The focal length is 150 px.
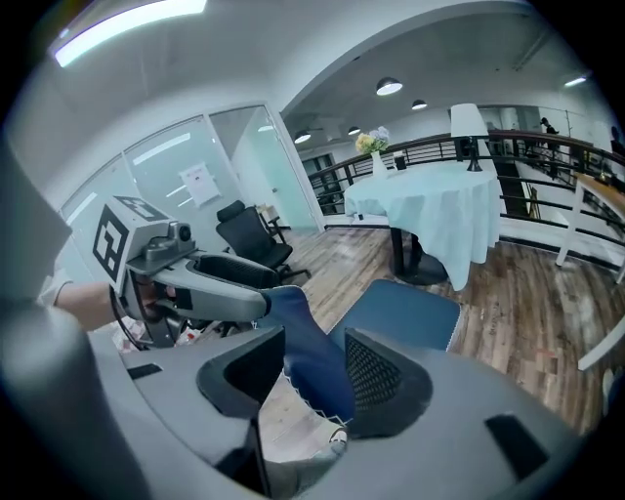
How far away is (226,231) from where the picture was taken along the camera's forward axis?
1486 mm

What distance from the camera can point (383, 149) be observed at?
2.624ft

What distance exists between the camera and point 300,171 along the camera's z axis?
2.170 meters

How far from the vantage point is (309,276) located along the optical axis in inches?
65.67

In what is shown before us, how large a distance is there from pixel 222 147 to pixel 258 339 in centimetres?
223.2

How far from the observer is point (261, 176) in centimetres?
285.6

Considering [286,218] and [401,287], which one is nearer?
[401,287]

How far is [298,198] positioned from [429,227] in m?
2.284

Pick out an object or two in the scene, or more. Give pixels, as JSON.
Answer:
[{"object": "backrest", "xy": [308, 351]}]

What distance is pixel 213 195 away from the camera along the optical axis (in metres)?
1.479

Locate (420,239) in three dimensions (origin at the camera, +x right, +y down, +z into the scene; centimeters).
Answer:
(48.6, -6.9, 58.1)

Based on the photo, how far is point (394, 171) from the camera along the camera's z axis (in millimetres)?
1068

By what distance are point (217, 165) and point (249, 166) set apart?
1799mm

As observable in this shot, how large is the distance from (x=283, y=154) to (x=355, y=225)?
1606 mm

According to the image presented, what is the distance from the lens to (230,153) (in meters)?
3.137

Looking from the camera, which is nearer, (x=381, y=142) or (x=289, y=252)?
(x=381, y=142)

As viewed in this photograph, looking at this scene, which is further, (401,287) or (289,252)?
(289,252)

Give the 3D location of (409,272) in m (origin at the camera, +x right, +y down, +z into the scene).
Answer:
(0.803, 0.150, 1.094)
